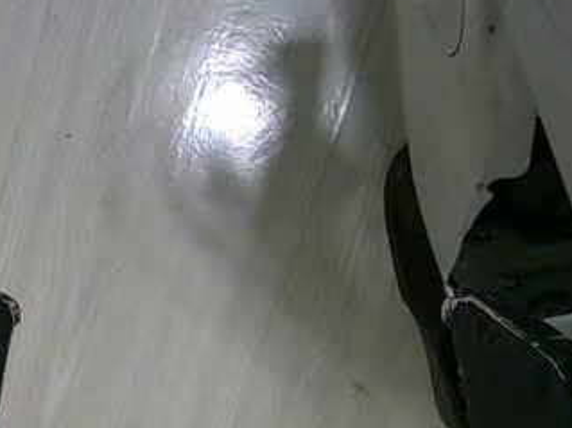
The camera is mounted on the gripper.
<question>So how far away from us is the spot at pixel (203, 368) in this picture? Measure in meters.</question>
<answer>The camera is 0.475 m from the spot at pixel (203, 368).</answer>
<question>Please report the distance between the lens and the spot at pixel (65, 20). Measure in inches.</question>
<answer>It's roughly 17.2 in from the lens.</answer>
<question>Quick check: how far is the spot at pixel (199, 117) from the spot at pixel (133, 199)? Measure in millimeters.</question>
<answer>66 mm or so.</answer>
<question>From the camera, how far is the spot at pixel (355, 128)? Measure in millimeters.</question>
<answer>The depth is 459 mm.</answer>
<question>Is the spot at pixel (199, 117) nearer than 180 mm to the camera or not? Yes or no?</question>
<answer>no</answer>
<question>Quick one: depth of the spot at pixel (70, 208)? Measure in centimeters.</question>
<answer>About 45.5 cm from the camera.</answer>
